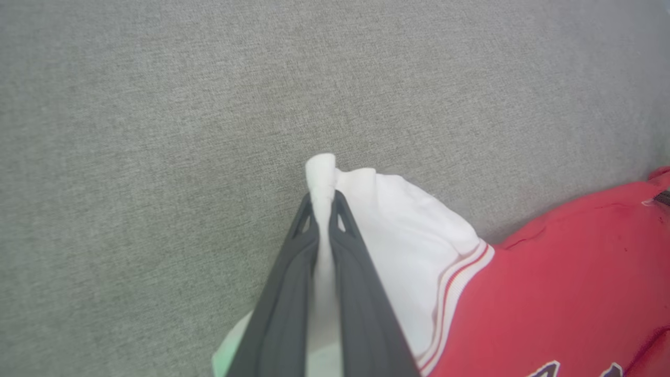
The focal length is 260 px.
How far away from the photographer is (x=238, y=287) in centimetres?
13.6

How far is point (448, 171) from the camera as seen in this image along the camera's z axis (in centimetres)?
18.2

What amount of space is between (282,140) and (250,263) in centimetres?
7.3

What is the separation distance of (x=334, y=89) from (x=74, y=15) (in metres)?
0.168

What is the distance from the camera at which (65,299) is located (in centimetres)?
11.7

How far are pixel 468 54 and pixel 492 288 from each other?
7.23 inches

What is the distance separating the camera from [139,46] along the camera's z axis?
15.4 cm

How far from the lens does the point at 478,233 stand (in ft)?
0.585

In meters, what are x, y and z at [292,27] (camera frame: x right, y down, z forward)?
(-0.029, -0.107, 0.181)

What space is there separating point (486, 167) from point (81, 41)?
0.279 metres

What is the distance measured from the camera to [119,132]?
13.9cm

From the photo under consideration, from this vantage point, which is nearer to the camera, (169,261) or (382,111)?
(169,261)

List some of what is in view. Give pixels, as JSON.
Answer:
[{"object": "white sleeve", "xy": [408, 230]}]

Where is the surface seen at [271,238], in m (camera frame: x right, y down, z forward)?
(-0.034, 0.034, 0.145)

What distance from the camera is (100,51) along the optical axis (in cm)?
14.8

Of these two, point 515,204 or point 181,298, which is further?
point 515,204

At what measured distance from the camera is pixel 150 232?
13.2 centimetres

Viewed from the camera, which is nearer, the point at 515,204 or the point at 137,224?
the point at 137,224
